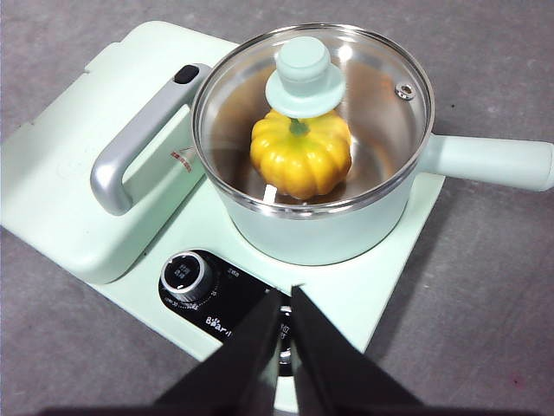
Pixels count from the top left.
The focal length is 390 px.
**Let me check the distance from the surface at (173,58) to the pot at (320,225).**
Roughly 256 mm

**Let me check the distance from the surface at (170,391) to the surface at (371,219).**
Roughly 197 mm

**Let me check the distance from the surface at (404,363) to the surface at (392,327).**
Roughly 28 mm

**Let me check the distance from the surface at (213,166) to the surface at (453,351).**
Roughly 232 mm

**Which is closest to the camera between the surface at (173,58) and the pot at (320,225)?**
The pot at (320,225)

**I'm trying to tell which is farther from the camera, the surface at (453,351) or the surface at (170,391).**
The surface at (453,351)

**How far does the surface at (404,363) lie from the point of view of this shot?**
Roughly 307 mm

